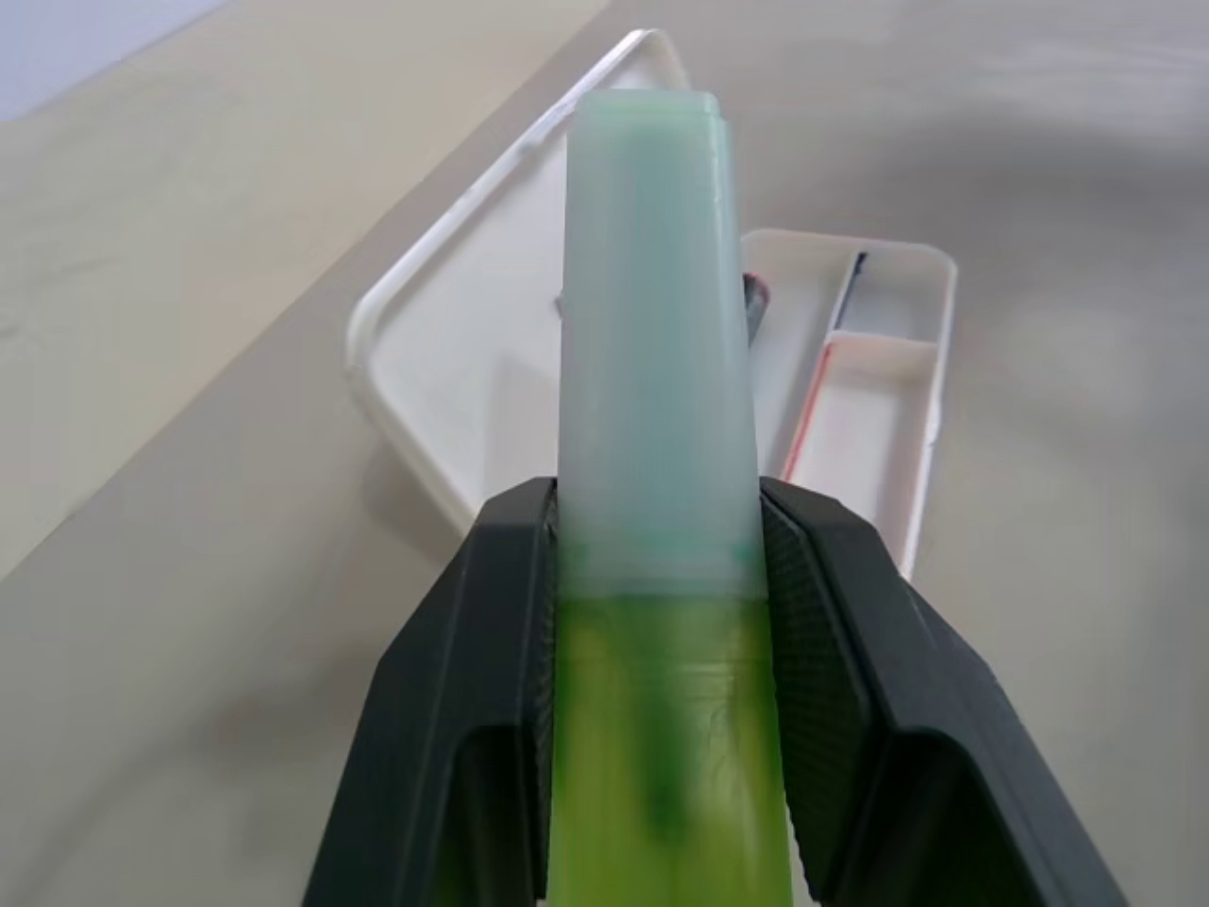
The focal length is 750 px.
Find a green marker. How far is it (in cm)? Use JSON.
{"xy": [669, 792], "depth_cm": 7.4}
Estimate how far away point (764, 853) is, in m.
0.073
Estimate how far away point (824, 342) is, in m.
0.276
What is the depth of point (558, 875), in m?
0.075
